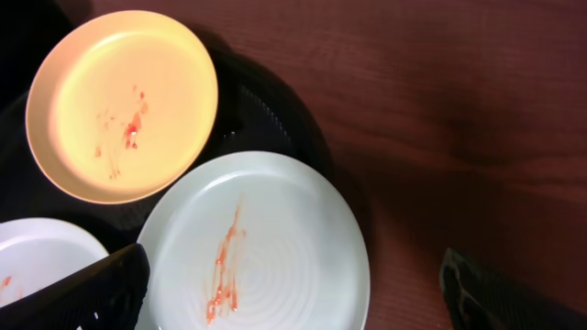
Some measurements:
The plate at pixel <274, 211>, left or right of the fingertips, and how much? left: 1.4 cm
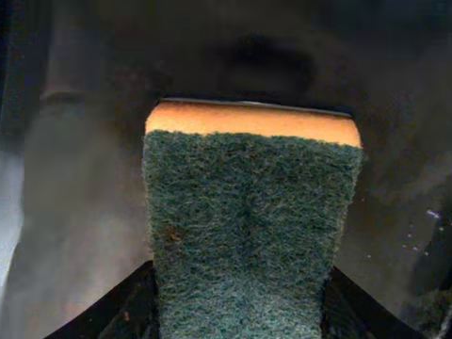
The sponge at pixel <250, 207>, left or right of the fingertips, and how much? right: 0.4 cm
